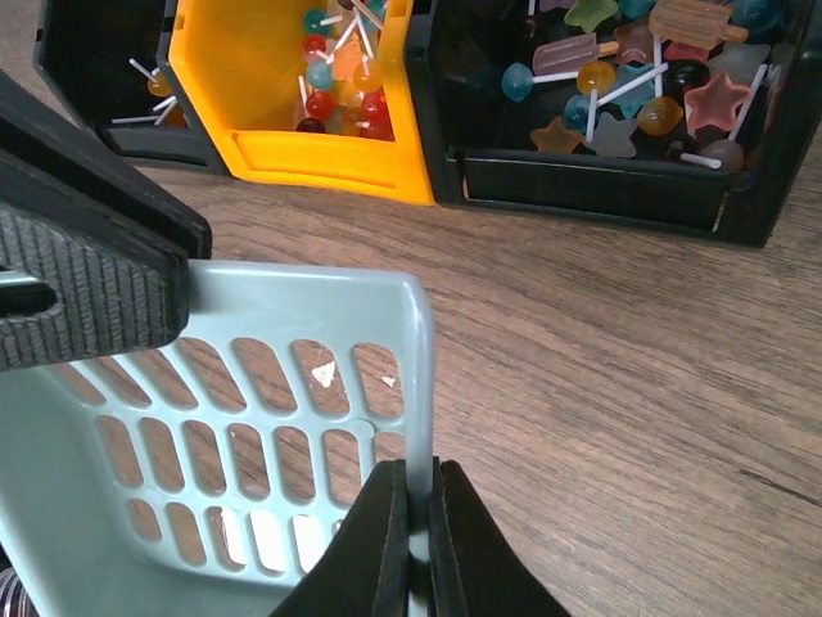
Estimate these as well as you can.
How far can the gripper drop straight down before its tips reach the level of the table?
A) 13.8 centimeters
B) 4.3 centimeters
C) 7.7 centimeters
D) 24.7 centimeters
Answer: A)
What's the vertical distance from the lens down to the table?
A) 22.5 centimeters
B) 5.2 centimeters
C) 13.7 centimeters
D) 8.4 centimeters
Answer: A)
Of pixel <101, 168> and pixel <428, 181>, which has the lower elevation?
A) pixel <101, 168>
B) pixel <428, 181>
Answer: B)
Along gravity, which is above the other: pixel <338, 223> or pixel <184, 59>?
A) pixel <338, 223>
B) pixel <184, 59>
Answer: B)
